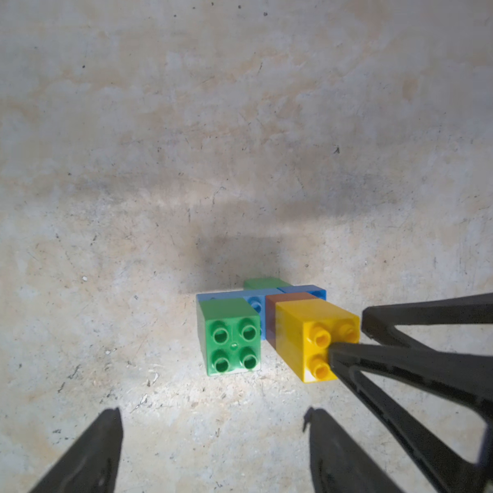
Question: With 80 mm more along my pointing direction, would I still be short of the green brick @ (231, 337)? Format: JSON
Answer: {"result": false}

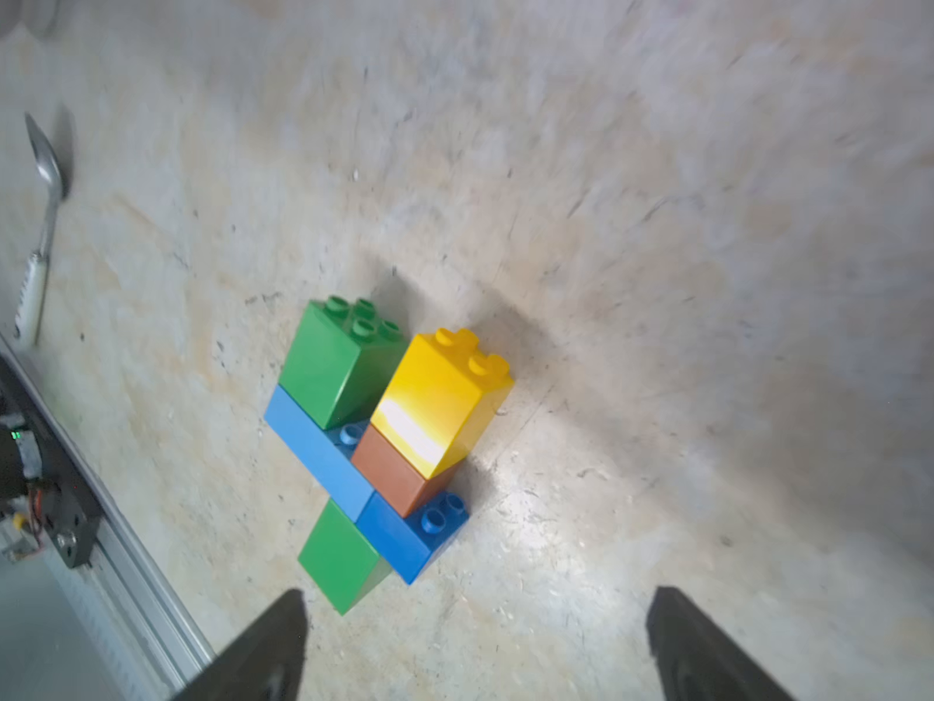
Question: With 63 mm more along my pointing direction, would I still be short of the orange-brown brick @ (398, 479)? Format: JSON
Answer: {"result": false}

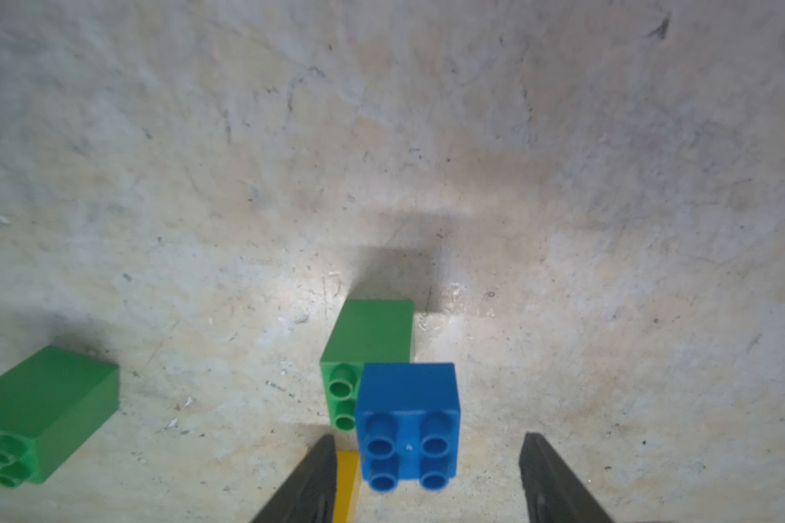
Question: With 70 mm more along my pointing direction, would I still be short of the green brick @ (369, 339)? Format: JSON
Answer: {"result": false}

